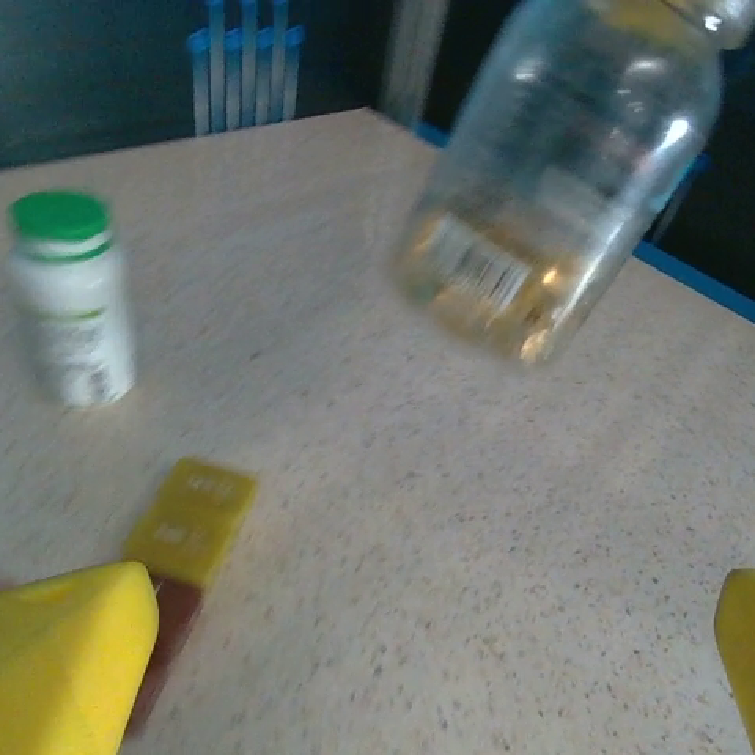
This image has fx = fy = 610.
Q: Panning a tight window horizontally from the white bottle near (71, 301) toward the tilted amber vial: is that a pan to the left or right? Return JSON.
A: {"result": "right"}
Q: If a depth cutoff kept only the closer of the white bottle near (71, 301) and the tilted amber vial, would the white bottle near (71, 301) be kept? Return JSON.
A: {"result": "no"}
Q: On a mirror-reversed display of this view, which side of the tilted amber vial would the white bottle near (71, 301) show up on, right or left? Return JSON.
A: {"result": "right"}
